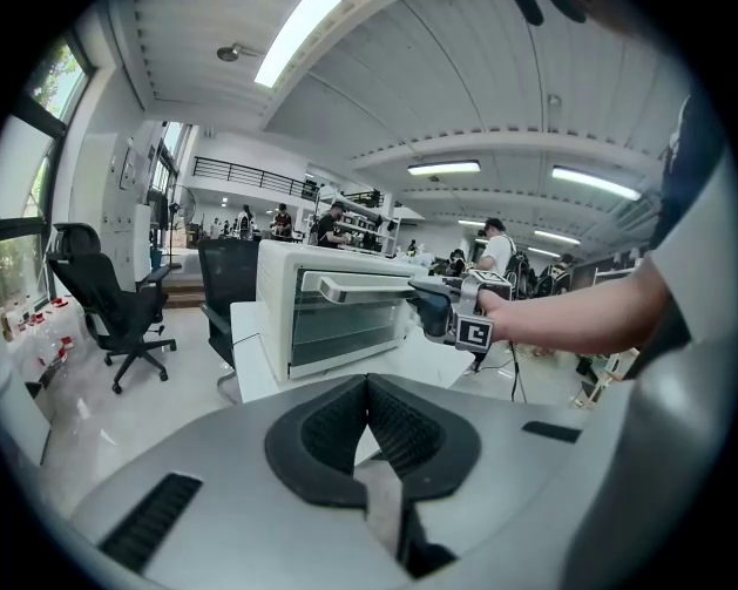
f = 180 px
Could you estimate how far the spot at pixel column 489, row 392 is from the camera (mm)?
1416
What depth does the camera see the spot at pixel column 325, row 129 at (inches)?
84
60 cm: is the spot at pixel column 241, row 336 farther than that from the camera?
No.
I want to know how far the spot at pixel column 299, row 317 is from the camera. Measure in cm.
32
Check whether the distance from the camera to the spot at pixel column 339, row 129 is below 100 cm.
No.
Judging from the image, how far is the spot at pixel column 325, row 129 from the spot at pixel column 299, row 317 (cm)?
329
